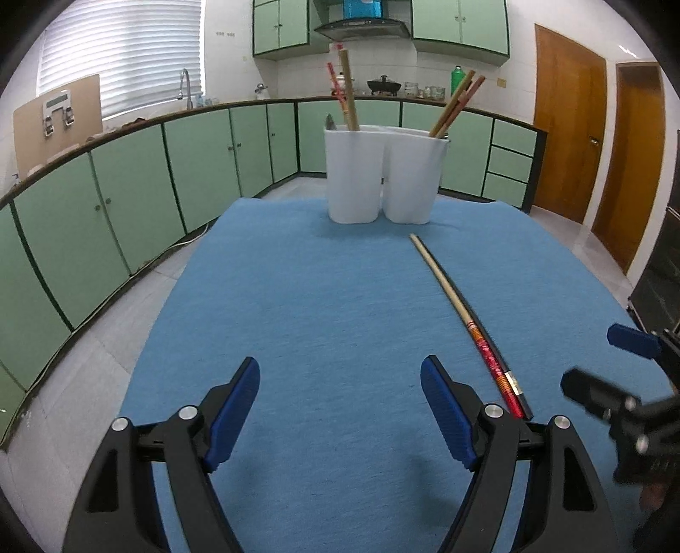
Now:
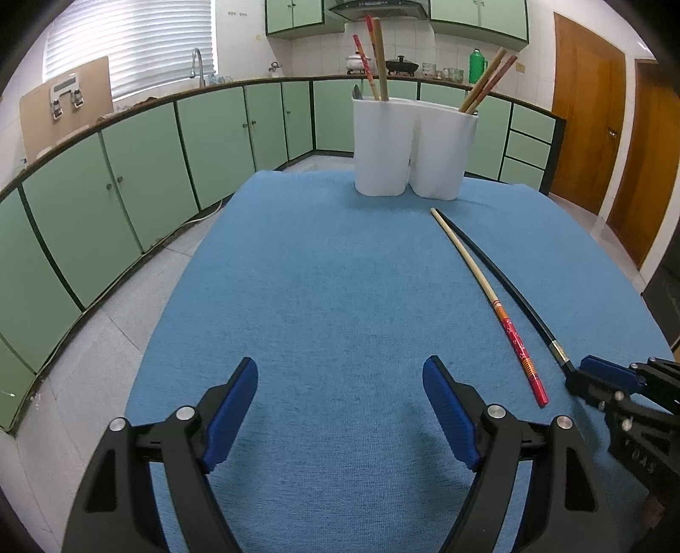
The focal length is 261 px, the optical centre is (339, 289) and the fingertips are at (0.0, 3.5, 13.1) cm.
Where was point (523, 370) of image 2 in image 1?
[497, 387]
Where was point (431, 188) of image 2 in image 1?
[403, 214]
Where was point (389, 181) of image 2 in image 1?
[360, 209]
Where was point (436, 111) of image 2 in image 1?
[405, 137]
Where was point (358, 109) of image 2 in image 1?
[329, 140]
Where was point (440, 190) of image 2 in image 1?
[413, 215]
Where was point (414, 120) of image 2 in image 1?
[383, 147]
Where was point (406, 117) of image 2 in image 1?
[376, 145]
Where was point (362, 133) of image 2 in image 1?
[333, 163]
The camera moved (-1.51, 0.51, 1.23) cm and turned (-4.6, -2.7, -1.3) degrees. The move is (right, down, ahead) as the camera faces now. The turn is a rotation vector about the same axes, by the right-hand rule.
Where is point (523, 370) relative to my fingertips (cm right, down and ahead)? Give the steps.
Match in image 1: (497, 387)
Lens distortion: too large to triangulate
Depth ~ 13.6 cm
Right of the camera ~ 12.2 cm
Down from the camera ~ 5.4 cm
From the fingertips = (right, down, depth) - fingertips = (12.2, 5.4, 13.6) - (0.0, 3.5, 13.1) = (12.2, 1.9, 0.5) cm
Is that point where the fingertips would close? no
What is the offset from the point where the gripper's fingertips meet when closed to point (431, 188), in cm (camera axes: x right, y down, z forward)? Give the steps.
Match in image 1: (403, 214)
Lens distortion: too large to triangulate
Depth ~ 29.7 cm
Right of the camera ~ 11.5 cm
Down from the camera ~ -12.7 cm
From the fingertips = (right, down, depth) - fingertips = (11.5, -12.7, 29.7) - (0.0, 3.5, 13.1) = (11.5, -16.2, 16.6) cm
Is that point where the fingertips would close? no
